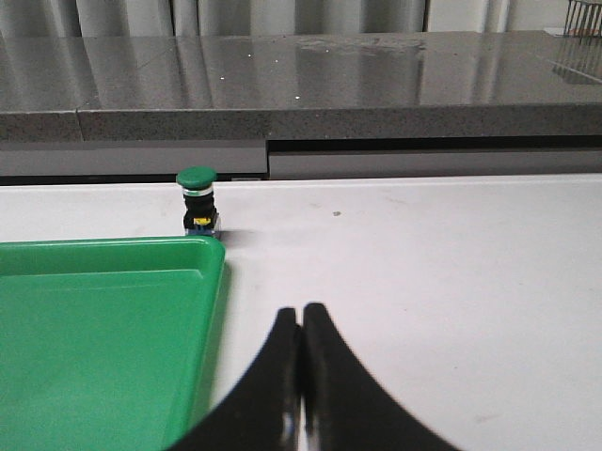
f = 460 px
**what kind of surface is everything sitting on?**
it's a plain white tabletop, with a dark polished stone counter behind it.

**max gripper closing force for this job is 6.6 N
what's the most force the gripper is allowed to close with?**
6.6 N

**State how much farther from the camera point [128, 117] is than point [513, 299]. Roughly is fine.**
6 inches

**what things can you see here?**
a green tray, a small dark bottle-like item with a green top, a dark gripper, a stone counter

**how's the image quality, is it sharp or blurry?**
fairly clear, a bit soft and low-res

